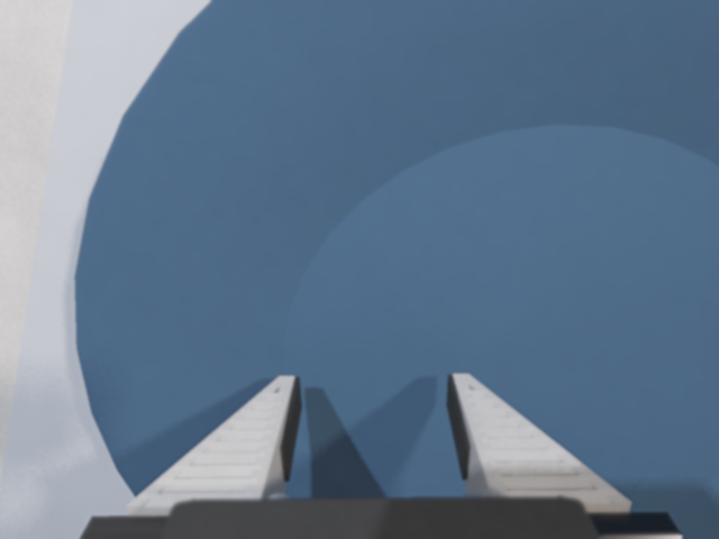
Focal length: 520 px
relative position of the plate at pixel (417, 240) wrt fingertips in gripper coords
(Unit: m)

Right 0.011 m, up 0.043 m, forward 0.009 m.

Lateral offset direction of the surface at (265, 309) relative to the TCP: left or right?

Left.

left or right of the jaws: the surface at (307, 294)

Left.

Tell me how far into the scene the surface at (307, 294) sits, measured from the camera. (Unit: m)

0.148 m.

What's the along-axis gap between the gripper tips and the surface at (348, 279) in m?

0.010 m.

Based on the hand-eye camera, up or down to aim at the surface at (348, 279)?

Up.

